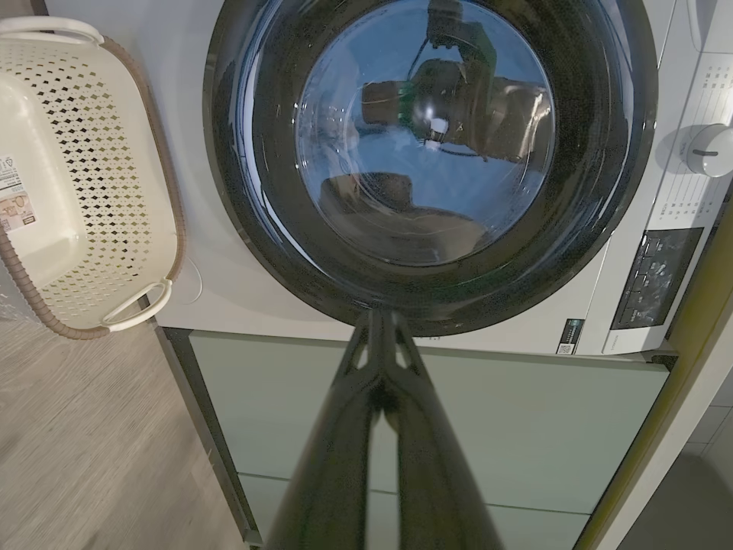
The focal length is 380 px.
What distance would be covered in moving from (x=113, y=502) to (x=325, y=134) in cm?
68.0

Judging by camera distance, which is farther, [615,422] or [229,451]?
[229,451]

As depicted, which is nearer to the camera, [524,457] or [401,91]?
[401,91]

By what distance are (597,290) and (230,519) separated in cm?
107.4

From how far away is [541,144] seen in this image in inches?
16.29

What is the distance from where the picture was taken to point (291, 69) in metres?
0.41

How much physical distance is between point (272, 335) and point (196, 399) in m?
0.29

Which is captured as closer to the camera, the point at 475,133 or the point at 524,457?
the point at 475,133

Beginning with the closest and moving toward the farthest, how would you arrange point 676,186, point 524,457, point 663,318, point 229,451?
point 676,186 → point 663,318 → point 524,457 → point 229,451

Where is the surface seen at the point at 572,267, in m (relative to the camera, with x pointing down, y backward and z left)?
(-0.008, -0.432, -0.244)

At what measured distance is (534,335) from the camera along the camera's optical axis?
1.728 feet

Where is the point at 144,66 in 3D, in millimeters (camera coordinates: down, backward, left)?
(-252, -445, 268)

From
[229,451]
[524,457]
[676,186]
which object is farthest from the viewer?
[229,451]

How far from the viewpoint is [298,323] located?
598 millimetres

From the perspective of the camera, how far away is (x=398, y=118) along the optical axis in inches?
17.24

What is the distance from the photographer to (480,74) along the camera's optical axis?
0.40 meters

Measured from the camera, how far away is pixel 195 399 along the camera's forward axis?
30.91 inches

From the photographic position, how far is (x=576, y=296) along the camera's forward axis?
0.49m

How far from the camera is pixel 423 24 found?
1.264ft

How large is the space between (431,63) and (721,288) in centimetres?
44.9

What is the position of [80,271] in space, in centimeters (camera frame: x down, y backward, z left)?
(-0.4, -50.2, 38.1)

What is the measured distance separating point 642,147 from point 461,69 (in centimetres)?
20.7

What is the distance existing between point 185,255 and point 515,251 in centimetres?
47.1
